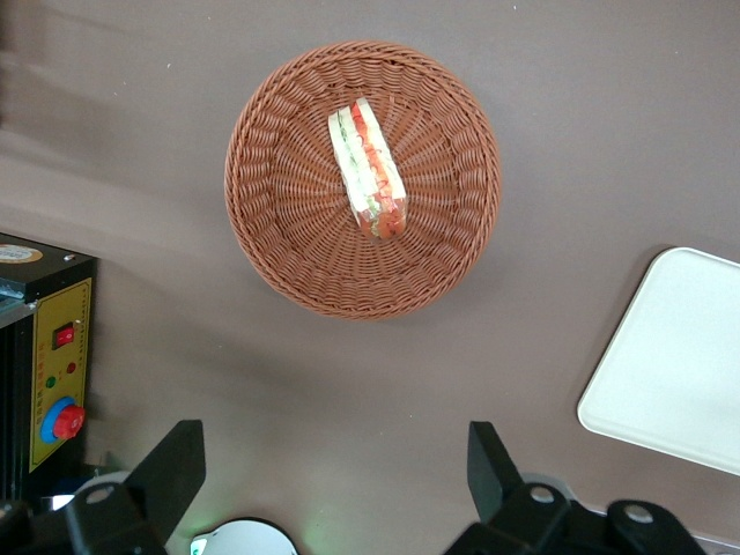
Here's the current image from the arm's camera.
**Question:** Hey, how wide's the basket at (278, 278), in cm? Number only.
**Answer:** 29.1

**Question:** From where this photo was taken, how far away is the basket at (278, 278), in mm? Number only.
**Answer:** 506

